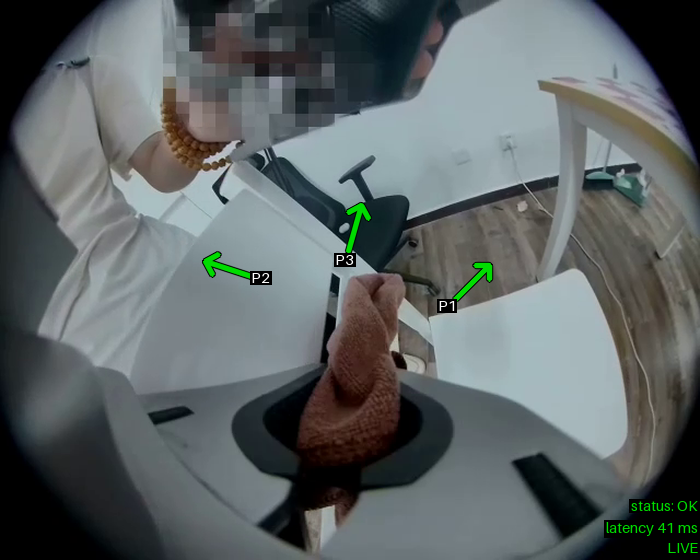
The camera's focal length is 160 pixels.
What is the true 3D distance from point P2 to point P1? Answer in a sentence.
I get 0.984 m.

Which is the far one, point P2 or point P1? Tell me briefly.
point P1

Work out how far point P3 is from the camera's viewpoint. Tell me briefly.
Depth: 0.831 m.

